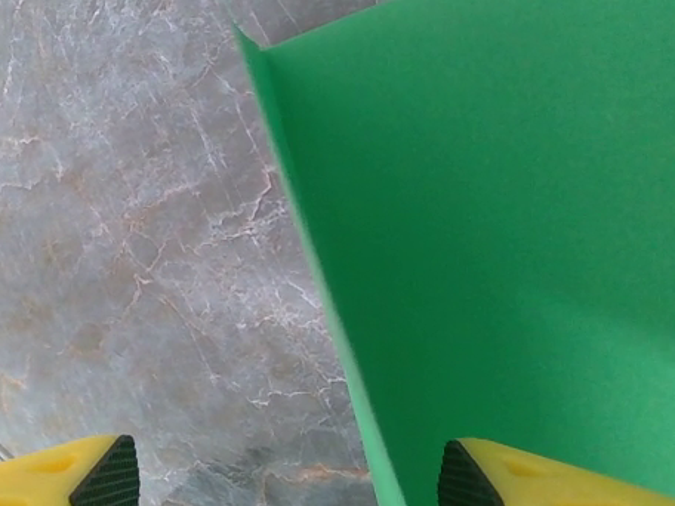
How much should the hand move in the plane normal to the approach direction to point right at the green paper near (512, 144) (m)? It's 0.042 m right and 0.042 m up.
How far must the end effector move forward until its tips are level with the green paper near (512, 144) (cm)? Still 3.7 cm.
